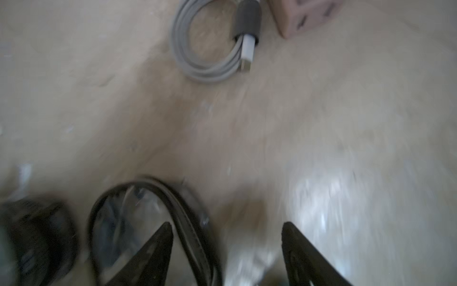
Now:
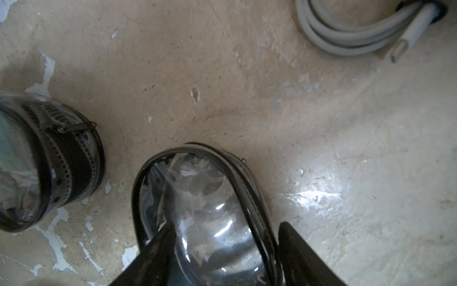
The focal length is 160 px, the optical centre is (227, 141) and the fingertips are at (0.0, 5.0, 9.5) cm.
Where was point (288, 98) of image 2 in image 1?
[198, 121]
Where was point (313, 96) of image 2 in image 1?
[214, 113]
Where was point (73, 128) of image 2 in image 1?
[40, 213]
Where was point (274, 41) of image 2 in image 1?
[176, 89]
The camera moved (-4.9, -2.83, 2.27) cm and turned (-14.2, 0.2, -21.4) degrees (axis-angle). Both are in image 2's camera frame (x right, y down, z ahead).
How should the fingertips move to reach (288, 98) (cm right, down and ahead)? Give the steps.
Same point in image 1: (198, 121)
Lens distortion: small
Corrected for the turn = (198, 121) rotated by (14.2, -0.2, 21.4) degrees = (213, 69)
Parallax in x = 213 - 288 = -75 px
Pixels from centre = 213 - 227 = -14 px
Depth = (focal length × move right - pixels from centre × move ahead) / parallax = (160 × (-4.9) - (-14) × 2.27) / (-75) = (-784 - (-31.78)) / (-75) = -752.22 / (-75) = 10.0 cm
Right of the camera ≈ 3.8 cm
Down from the camera ≈ -2.5 cm
From the fingertips = (right, down, depth) - fingertips = (3.8, -2.5, 10.0) - (0.0, 5.0, 9.5) = (3.8, -7.5, 0.5) cm
Between the fingers? no
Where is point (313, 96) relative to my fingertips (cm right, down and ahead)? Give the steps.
Same point in image 1: (214, 113)
Lens distortion: small
Corrected for the turn = (214, 113) rotated by (14.2, -0.2, 21.4) degrees = (232, 67)
Parallax in x = 232 - 313 = -81 px
Pixels from centre = 232 - 227 = 5 px
Depth = (focal length × move right - pixels from centre × move ahead) / parallax = (160 × (-4.9) - 5 × 2.27) / (-81) = (-784 - 11.35) / (-81) = -795.35 / (-81) = 9.8 cm
Right of the camera ≈ 5.3 cm
Down from the camera ≈ -2.6 cm
From the fingertips = (right, down, depth) - fingertips = (5.3, -2.6, 9.8) - (0.0, 5.0, 9.5) = (5.3, -7.6, 0.3) cm
Between the fingers? no
